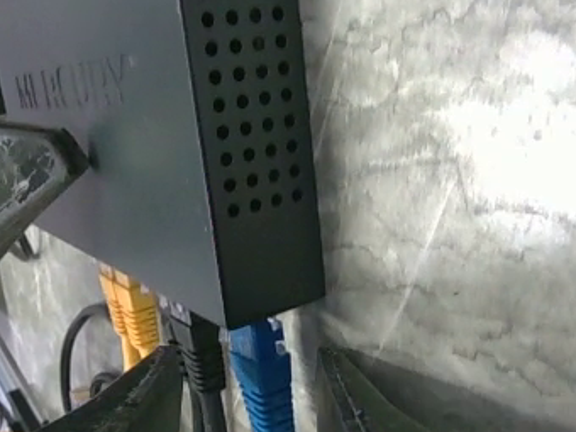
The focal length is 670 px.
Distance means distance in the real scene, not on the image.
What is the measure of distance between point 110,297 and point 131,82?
0.099m

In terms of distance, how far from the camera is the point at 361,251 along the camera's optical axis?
0.132 m

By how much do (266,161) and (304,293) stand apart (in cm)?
2.9

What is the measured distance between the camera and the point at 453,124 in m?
0.107

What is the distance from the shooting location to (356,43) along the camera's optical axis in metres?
0.121

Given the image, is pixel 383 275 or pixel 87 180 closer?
pixel 383 275

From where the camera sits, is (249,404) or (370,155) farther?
(249,404)

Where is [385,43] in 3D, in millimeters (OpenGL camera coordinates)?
(16, 29, -115)

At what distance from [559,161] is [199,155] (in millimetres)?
62

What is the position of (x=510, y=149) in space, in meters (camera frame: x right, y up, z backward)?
(0.032, 0.009, -0.098)

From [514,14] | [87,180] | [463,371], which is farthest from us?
[87,180]

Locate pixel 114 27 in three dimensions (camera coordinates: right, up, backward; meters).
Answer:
(-0.037, 0.040, -0.145)

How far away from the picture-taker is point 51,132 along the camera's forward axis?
17.5 cm

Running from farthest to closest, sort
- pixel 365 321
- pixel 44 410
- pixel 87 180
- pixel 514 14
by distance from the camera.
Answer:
1. pixel 44 410
2. pixel 87 180
3. pixel 365 321
4. pixel 514 14

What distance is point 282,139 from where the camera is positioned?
133mm

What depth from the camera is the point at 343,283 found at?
0.140 m

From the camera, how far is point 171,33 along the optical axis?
0.403 ft

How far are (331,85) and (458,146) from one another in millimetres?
32

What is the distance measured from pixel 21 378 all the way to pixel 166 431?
1.679ft

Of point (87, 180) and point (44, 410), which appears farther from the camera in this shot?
point (44, 410)

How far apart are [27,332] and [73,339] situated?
0.183 m

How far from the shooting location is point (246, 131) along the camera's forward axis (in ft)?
0.426

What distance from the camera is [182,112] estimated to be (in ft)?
0.416
